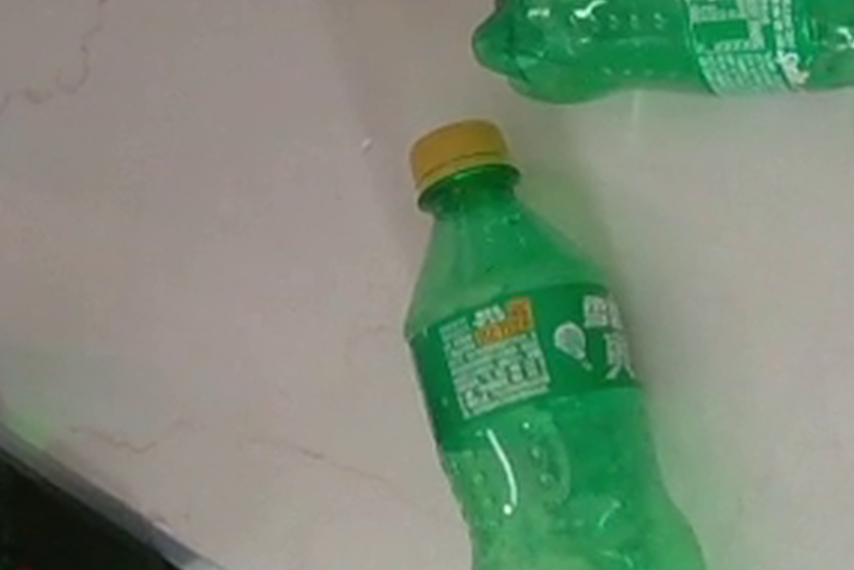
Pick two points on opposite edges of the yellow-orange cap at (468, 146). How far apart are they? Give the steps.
Physical size: about 2.8 cm
Edges: (414, 165), (502, 135)
Apparent size = sqrt((502 - 414)^2 + (165 - 135)^2) = 93 px
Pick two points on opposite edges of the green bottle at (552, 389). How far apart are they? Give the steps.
Physical size: about 5.6 cm
Edges: (430, 422), (629, 369)
Apparent size = sqrt((629 - 430)^2 + (422 - 369)^2) = 206 px
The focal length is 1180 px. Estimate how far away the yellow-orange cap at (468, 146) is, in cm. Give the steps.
Distance = focal length * physical size / apparent size = 1180 * 2.8 / 93 = 35.5 cm
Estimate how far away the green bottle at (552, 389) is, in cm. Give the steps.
Distance = focal length * physical size / apparent size = 1180 * 5.6 / 206 = 32.1 cm
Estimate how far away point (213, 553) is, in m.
0.43
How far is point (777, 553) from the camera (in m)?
0.32
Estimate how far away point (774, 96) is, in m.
0.34
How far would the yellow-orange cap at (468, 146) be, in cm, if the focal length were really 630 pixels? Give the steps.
Distance = focal length * physical size / apparent size = 630 * 2.8 / 93 = 19.0 cm
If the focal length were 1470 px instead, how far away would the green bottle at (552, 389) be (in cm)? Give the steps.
Distance = focal length * physical size / apparent size = 1470 * 5.6 / 206 = 40.0 cm
